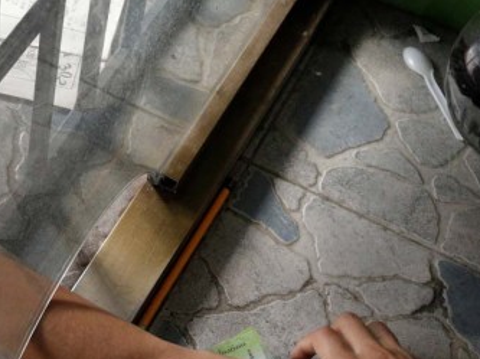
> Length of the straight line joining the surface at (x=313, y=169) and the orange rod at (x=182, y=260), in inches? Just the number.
6
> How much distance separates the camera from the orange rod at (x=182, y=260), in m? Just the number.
1.07
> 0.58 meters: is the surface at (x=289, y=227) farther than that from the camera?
yes
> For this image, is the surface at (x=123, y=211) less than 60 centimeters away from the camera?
no
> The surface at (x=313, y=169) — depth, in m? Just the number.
1.14
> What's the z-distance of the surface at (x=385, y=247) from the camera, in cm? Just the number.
111
